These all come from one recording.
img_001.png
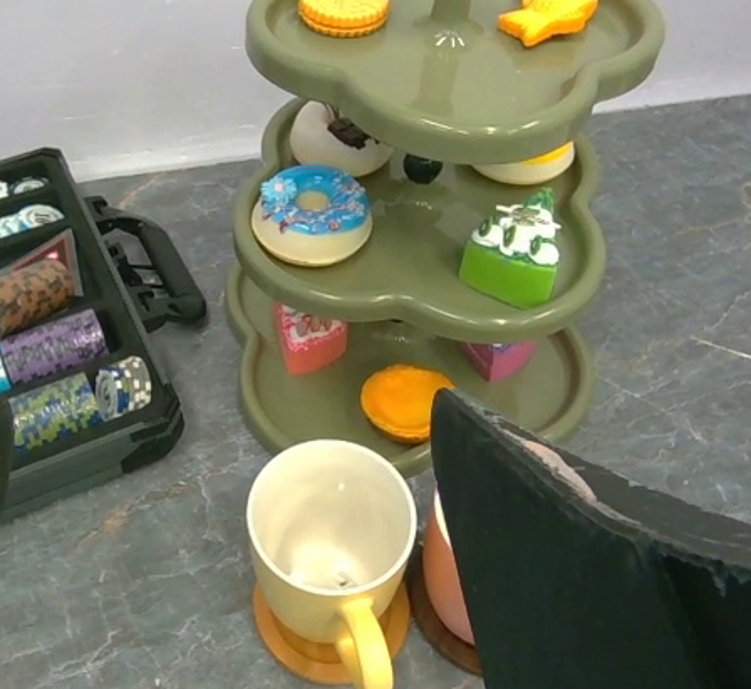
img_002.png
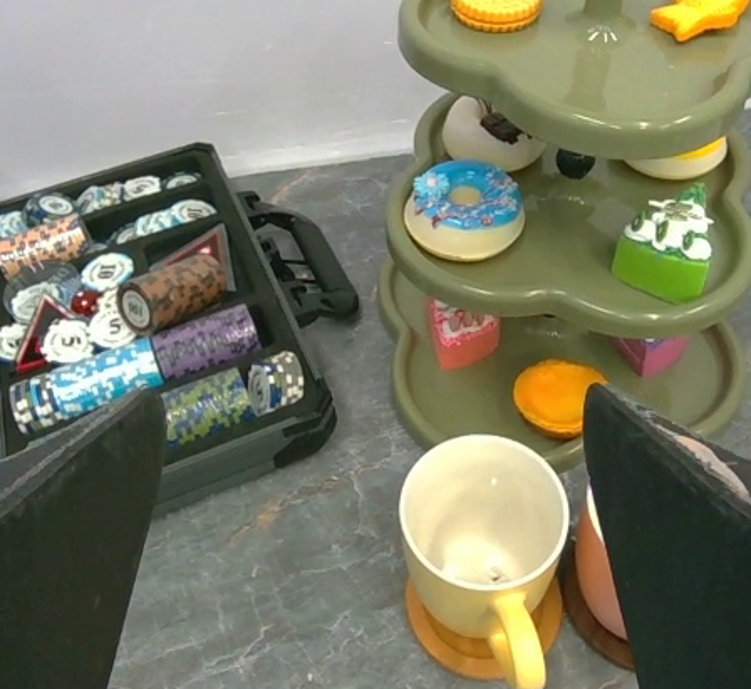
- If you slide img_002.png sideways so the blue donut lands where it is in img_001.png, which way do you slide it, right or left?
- Left
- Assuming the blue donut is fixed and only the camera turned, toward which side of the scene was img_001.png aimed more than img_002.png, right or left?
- Right
